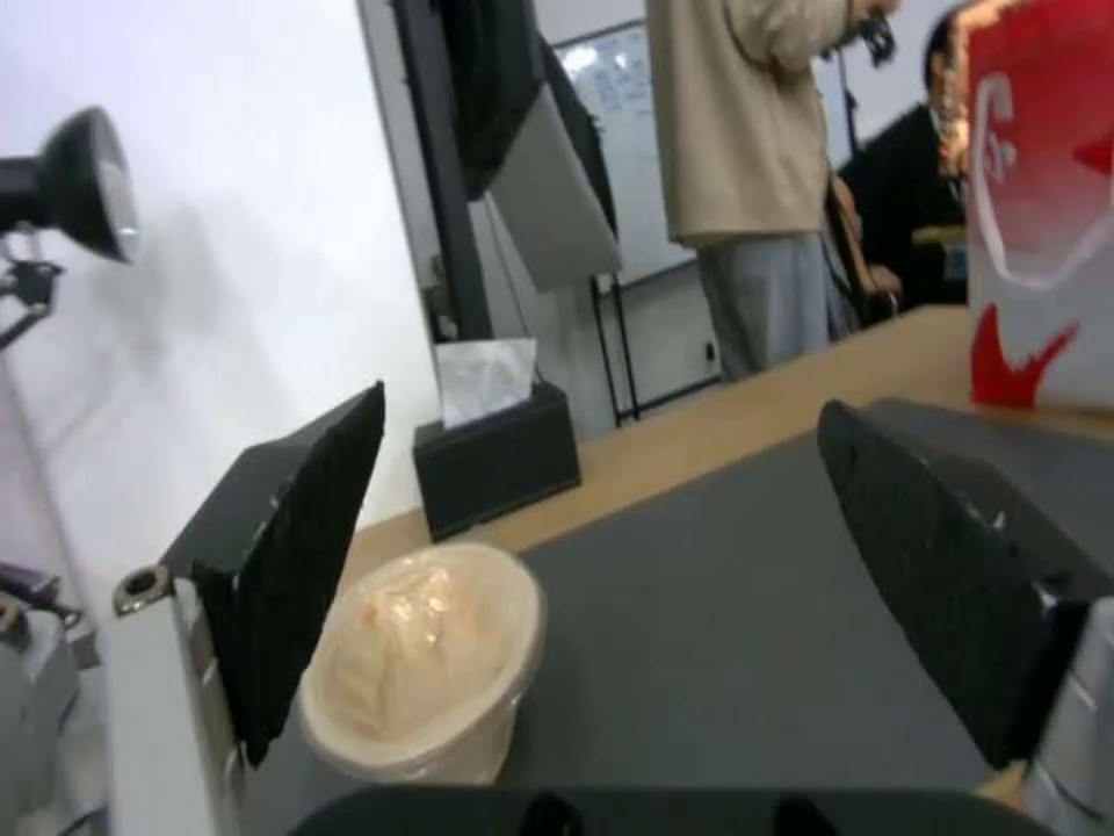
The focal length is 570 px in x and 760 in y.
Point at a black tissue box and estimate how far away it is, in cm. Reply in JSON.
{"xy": [485, 468], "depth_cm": 69.7}
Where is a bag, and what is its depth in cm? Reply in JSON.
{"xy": [1042, 65], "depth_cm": 43.1}
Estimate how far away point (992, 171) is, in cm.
49.6
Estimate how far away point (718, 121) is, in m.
1.23
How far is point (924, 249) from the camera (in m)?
1.91
